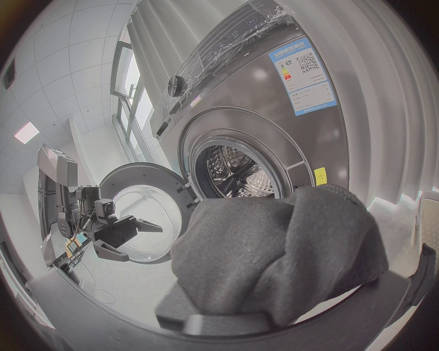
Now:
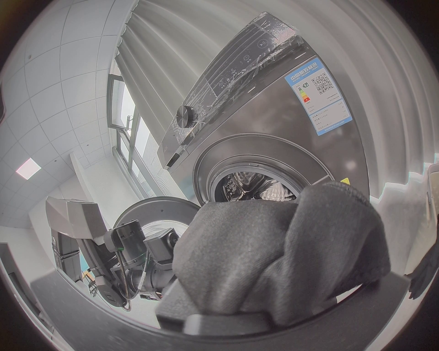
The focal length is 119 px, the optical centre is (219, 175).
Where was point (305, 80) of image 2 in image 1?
[289, 58]
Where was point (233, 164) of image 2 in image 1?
[213, 137]
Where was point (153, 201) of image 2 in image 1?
[136, 165]
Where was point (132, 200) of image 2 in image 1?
hidden
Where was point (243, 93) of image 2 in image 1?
[227, 66]
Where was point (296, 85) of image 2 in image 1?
[279, 62]
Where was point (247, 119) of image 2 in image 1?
[228, 92]
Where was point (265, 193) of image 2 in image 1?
[252, 179]
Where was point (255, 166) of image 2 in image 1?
[232, 141]
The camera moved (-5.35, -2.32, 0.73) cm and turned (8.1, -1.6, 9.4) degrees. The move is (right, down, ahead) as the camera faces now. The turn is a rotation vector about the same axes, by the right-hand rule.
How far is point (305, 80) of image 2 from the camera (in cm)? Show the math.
Match in image 1: (289, 58)
Lens distortion: too large to triangulate
Depth ~ 12.5 cm
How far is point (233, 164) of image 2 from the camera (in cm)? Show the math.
Match in image 1: (213, 137)
Lens distortion: small
Corrected for the turn = (213, 137) rotated by (-8.1, 1.6, -9.4) degrees = (212, 156)
Parallax in x = 212 - 233 = -21 px
Pixels from centre = 212 - 219 = -7 px
Depth = (focal length * move right - pixels from centre * move ahead) / parallax = (119 * (-5.35) - (-7) * 0.73) / (-21) = (-636.65 - (-5.11)) / (-21) = -631.54 / (-21) = 30.1 cm
